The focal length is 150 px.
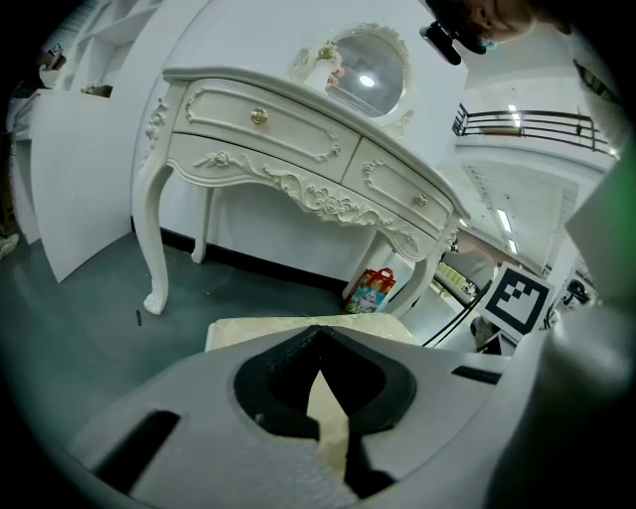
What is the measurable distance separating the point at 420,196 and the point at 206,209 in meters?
0.813

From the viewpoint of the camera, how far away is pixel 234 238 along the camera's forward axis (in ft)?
2.470

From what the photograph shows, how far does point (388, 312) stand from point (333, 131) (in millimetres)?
663

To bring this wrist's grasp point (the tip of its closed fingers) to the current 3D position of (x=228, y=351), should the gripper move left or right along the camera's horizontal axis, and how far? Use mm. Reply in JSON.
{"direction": "left", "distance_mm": 57}

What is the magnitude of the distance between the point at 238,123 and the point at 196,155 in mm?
105

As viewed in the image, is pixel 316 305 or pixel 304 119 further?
pixel 316 305

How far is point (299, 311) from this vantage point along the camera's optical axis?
75.2 centimetres

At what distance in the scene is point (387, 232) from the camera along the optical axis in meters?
0.378

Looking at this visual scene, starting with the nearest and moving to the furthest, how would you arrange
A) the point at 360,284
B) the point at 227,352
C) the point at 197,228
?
the point at 227,352, the point at 197,228, the point at 360,284

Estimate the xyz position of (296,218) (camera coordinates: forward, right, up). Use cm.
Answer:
(75.8, -10.5, 17.3)

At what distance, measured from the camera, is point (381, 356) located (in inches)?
2.52

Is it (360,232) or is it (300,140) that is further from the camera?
(360,232)

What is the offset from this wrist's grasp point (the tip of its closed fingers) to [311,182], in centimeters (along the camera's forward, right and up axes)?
(19.1, -2.0, 20.1)

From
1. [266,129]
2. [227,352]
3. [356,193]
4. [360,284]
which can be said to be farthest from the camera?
[360,284]

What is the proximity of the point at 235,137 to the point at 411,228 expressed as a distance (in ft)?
1.532

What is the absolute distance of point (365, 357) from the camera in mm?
64

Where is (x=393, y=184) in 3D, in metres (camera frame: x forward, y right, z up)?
(0.322, 0.184, 0.163)

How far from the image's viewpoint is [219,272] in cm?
72.5

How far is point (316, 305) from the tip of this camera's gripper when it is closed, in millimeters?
776

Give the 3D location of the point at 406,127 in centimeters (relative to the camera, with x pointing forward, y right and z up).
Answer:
(56.8, 46.1, 63.7)

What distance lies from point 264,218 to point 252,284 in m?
0.363

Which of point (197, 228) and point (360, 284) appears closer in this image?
point (197, 228)

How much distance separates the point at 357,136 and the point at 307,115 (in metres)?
0.113

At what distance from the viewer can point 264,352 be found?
6.9 centimetres

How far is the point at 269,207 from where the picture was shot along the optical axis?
28.03 inches

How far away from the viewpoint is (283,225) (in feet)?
2.510

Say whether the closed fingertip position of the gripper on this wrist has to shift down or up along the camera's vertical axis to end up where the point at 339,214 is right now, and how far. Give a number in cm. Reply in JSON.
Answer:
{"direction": "up", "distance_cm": 14.1}
